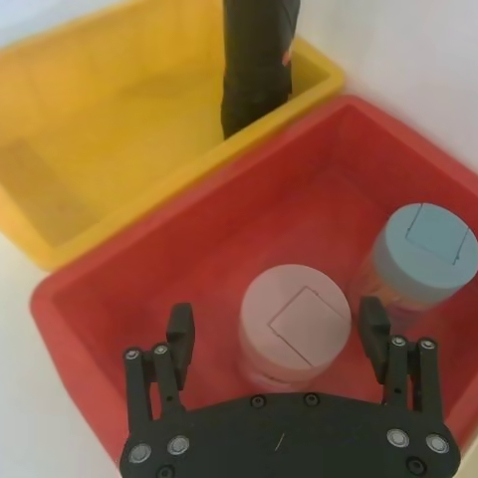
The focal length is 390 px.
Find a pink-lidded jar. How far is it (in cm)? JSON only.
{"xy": [293, 317], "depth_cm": 17.3}
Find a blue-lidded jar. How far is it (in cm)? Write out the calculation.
Position in the image: (424, 249)
Opposite edges: (375, 242), (457, 292)
Span in pixels = sqrt((457 - 375)**2 + (292 - 242)**2) = 96 px
Real span ~ 4.6 cm
Distance = focal length * real span / span in pixels = 390 * 4.6 / 96 = 18.7 cm
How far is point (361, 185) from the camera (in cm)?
30.3
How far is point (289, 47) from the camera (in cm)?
24.4
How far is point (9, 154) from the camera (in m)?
0.306
